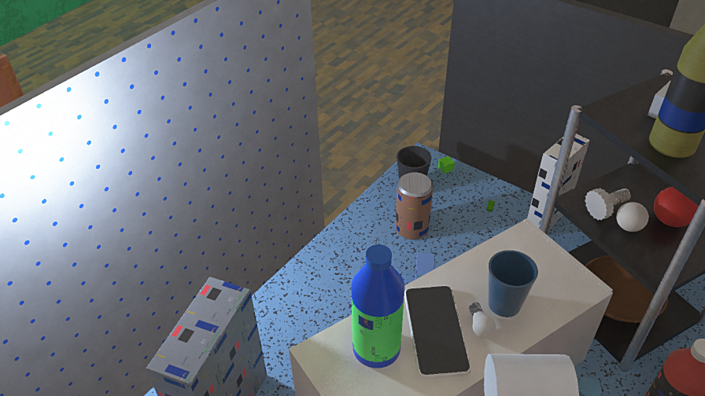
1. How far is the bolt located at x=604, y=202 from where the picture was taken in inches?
39.0 inches
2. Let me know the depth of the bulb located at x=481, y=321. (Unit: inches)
34.3 inches
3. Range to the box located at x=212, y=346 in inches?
32.7 inches
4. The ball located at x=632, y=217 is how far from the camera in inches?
38.4 inches
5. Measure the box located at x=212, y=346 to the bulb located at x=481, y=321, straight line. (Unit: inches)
14.0 inches
